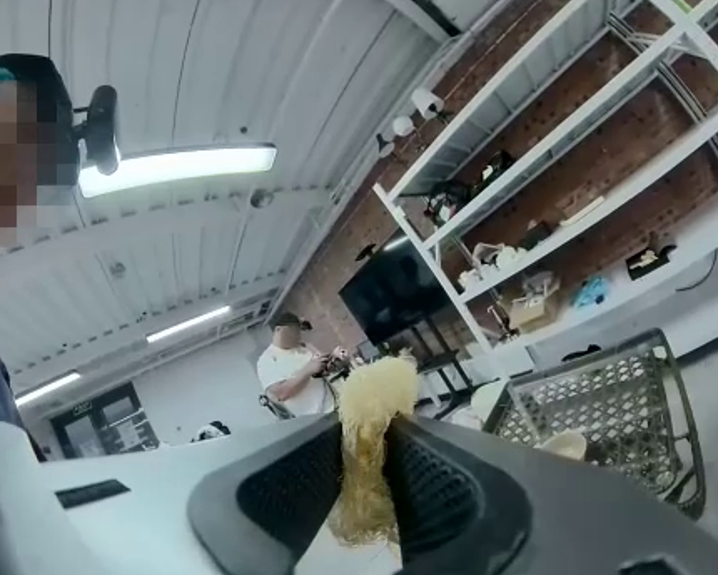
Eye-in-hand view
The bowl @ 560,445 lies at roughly 0.42 meters from the camera.
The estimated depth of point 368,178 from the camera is 2.35 meters.
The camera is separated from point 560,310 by 1.22 meters.
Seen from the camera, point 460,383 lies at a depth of 2.24 meters.
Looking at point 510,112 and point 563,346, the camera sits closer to point 510,112.
